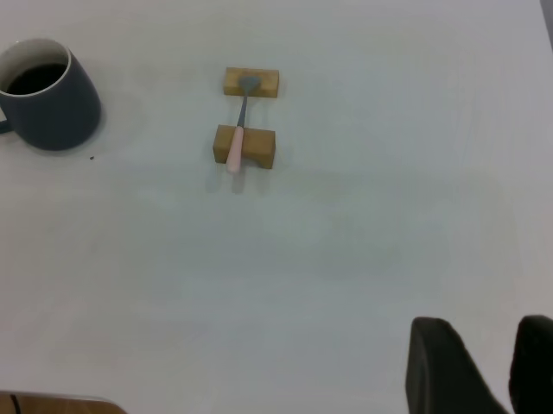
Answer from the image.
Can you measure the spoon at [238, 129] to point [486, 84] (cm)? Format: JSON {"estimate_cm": 29.7}
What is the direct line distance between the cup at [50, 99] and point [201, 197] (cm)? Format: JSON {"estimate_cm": 16.8}
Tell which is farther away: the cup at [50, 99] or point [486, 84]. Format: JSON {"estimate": "point [486, 84]"}
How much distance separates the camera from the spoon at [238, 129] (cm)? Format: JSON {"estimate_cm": 53.2}
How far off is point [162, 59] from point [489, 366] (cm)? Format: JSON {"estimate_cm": 47.3}
